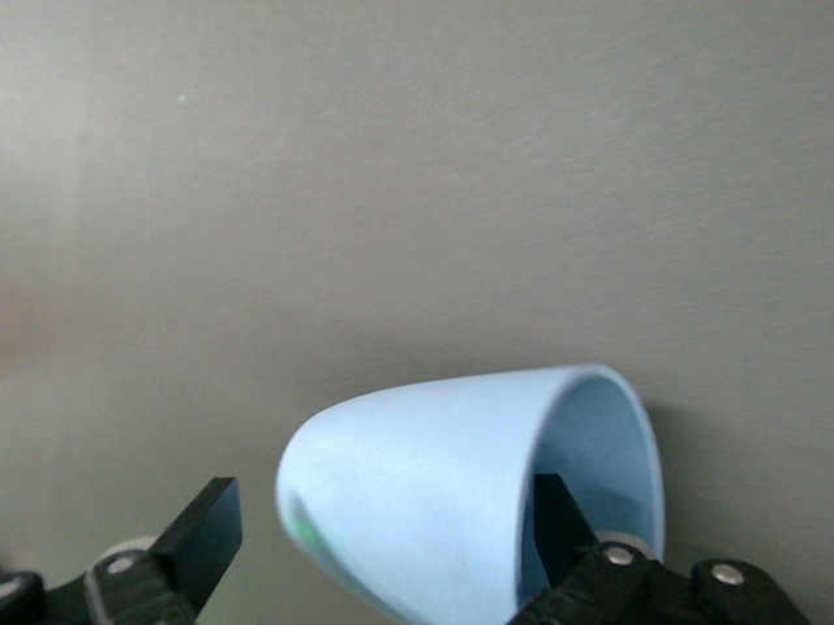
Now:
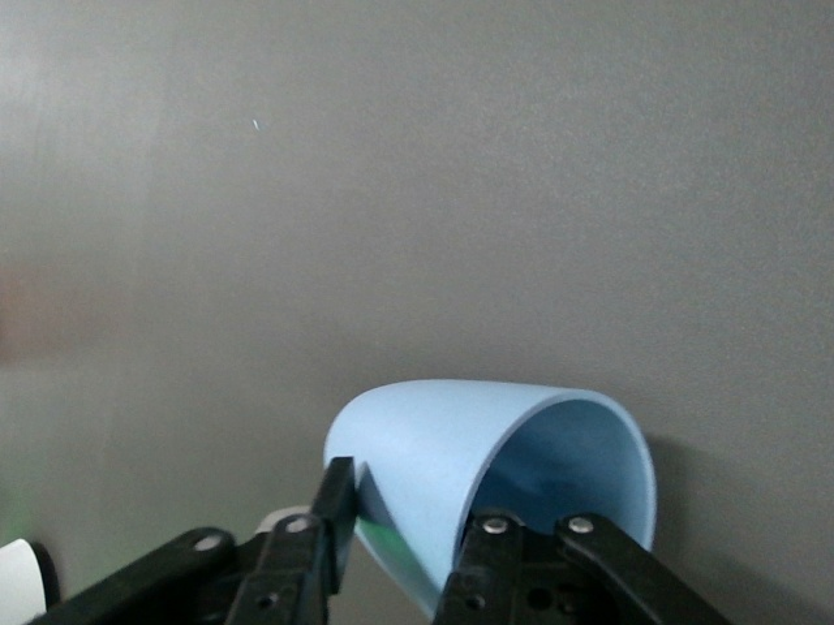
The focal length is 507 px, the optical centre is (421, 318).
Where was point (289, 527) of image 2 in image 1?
on the gripper
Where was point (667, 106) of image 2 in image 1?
[594, 37]
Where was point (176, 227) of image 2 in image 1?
[110, 216]
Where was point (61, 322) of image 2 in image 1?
[2, 327]
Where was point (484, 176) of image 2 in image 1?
[412, 131]
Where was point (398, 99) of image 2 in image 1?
[322, 58]
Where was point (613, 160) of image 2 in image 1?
[541, 101]
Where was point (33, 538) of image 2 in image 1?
out of view
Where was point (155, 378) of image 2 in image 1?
[98, 377]
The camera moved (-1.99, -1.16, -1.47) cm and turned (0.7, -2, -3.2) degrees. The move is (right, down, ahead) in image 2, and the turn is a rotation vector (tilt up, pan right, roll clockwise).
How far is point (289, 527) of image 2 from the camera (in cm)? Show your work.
In image 1: it moves with the camera, so can't triangulate
Estimated depth ≈ 11.8 cm
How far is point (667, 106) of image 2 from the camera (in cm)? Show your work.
In image 1: (594, 37)
Lens distortion: small
Corrected for the turn = (594, 37) rotated by (-0.7, 2, 3.2) degrees = (628, 52)
Shift in y = 52 - 106 = -54 px
Pixels from centre = 52 - 318 = -266 px
Depth = (focal length × move down - pixels from centre × move ahead) / shift = (507 × (-1.16) - (-266) × (-1.47)) / (-54) = (-588.12 - 391.02) / (-54) = -979.14 / (-54) = 18.1 cm
